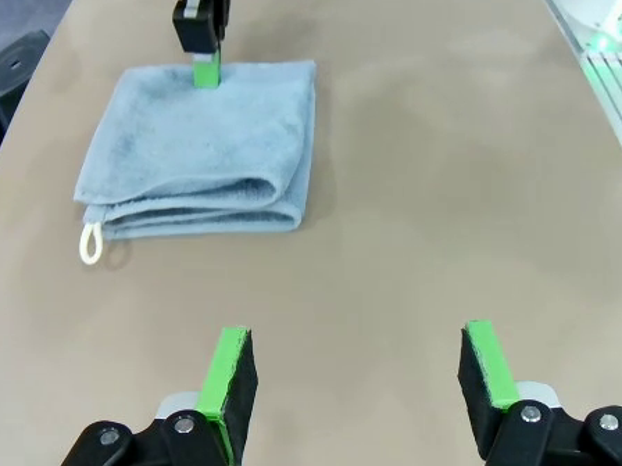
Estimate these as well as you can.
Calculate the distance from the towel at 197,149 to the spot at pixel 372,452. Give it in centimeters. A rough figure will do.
26 cm.

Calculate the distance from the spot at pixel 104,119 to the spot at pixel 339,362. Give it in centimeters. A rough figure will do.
28 cm.

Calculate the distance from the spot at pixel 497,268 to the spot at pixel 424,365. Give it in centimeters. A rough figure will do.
9 cm.

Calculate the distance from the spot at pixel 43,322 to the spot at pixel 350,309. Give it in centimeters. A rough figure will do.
23 cm.

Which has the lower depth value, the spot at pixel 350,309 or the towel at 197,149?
The spot at pixel 350,309.

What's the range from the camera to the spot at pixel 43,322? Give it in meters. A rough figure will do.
0.34 m.

